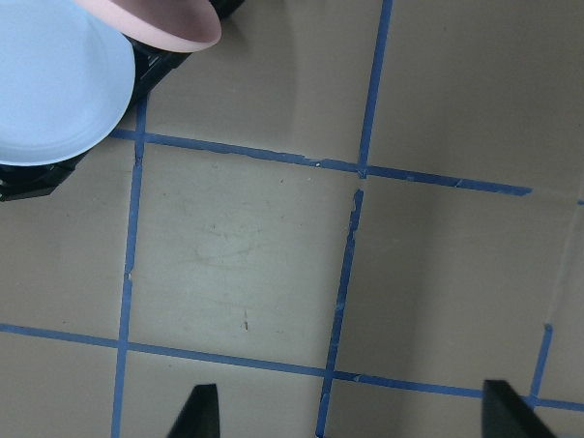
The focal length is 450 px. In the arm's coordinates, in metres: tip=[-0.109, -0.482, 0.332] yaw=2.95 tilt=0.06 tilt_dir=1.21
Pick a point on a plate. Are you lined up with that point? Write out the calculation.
Plate: pixel (68, 67)
Going straight down, the gripper lands at: (326, 235)
Offset right in the picture ~ -0.255 m
Offset up in the picture ~ 0.176 m
Picture right, in the arm's axes = (cos(yaw), sin(yaw)) = (cos(2.95), sin(2.95)) = (-0.982, 0.190)
Picture up, in the arm's axes = (-sin(yaw), cos(yaw)) = (-0.190, -0.982)
Move = offset right * picture right + offset up * picture up = -0.255 * (-0.982, 0.190) + 0.176 * (-0.190, -0.982) = (0.217, -0.221) m
Goal = tip + move = (-0.109, -0.482) + (0.217, -0.221) = (0.108, -0.703) m
Length of the move = sqrt(0.217**2 + (-0.221)**2) = 0.310 m
Lined up (within 0.02 m)? 0.310 >= 0.02, so no
